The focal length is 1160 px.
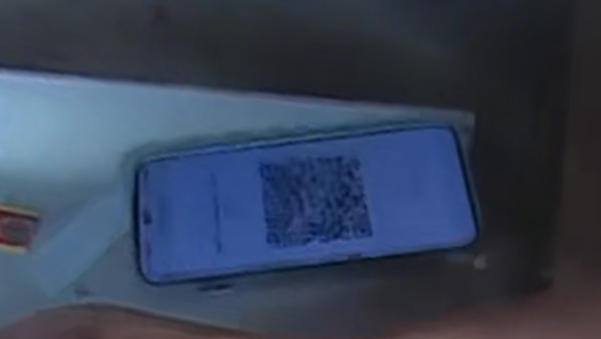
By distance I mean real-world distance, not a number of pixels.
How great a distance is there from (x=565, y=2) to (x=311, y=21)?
0.268 metres

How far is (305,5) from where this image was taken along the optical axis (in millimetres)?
1186

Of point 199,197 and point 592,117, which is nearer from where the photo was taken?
point 199,197

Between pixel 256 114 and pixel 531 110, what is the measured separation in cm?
74.1

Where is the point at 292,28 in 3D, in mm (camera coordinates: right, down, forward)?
(-8, -145, 1200)

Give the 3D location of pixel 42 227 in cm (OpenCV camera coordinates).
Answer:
(-12.2, 2.7, 54.9)

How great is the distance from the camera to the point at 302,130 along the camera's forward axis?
0.563m

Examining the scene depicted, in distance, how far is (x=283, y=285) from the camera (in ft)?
1.693

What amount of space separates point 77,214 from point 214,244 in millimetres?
72

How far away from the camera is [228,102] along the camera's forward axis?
0.580m

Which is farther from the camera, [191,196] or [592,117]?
[592,117]

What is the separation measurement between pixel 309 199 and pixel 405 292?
0.201ft

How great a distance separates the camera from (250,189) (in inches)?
21.16

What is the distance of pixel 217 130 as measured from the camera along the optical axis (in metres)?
0.565

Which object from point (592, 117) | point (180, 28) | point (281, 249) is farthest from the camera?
point (180, 28)

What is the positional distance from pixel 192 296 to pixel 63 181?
0.320 ft

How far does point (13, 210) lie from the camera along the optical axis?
1.834 feet

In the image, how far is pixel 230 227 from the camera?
52.6 centimetres

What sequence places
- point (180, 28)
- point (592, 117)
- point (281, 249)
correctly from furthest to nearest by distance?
point (180, 28) > point (592, 117) > point (281, 249)

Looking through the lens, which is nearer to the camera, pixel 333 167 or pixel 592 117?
pixel 333 167

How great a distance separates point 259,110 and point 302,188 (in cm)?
5.8

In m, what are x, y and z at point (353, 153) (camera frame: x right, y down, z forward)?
(0.025, -0.007, 0.545)

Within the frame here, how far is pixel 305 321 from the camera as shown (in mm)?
526
